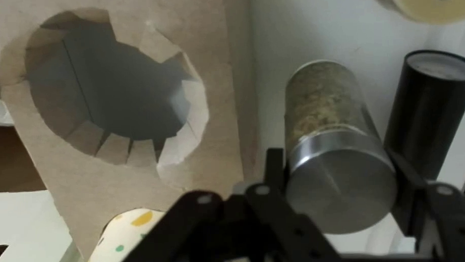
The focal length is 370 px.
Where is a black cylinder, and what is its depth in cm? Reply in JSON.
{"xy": [430, 116], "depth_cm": 21.4}
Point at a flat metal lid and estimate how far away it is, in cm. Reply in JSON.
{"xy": [341, 191], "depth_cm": 14.8}
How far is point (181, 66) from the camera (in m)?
0.162
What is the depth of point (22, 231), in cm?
64.9
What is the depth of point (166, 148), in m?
0.195
